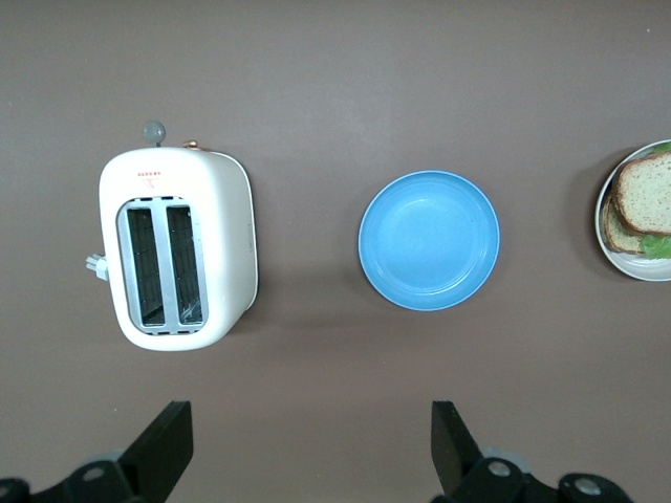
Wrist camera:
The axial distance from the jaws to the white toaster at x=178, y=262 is 28 cm.
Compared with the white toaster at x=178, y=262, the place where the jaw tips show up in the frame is lower.
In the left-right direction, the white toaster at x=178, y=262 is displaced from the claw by 17 cm left.
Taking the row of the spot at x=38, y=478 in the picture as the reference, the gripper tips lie above it.
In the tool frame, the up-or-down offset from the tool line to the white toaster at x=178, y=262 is 3 cm up.
